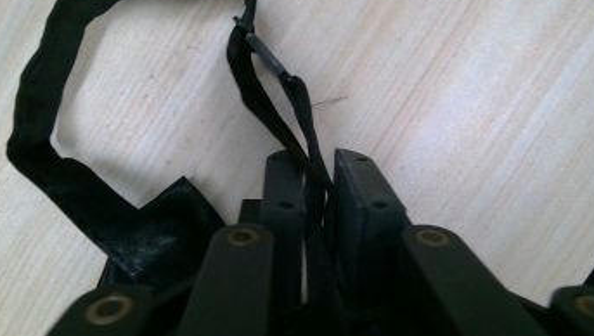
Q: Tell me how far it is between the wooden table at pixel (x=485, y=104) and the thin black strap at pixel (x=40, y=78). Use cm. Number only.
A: 14
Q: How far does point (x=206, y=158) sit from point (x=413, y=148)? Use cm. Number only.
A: 7
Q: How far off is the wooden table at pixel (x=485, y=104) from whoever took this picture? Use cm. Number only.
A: 12
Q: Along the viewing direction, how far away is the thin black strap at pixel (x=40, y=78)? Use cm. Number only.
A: 12
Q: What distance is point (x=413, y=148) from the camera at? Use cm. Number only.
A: 12
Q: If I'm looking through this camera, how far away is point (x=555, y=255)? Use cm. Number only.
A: 12
